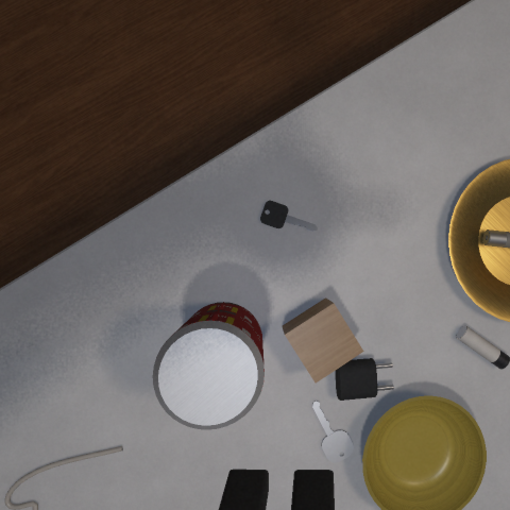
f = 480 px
> In 3D, how far are the fingertips from the battery @ (482,347)?
Options: 0.154m | 0.331m | 0.033m | 0.072m
0.331m
> The gripper must shift which way to line up with the can @ (211,368), left or right?
Options: left | right
left
> I need to center on the key @ (334,439). Shift left or right?
Options: left | right
right
> Which direction along the image's vertical axis must the gripper shift to point at the key @ (282,217)?
Options: down | up
up
> How far is the plug @ (359,379) from the end effector fingertips?
Options: 0.447m | 0.111m | 0.281m | 0.176m
0.281m
> How far does the hand have to reach forward to get level with the key @ (282,217)?
Options: 0.185m | 0.295m | 0.471m
0.295m
> does the bowl @ (424,456) fall within 0.1m of gripper tips
Options: Yes | No
No
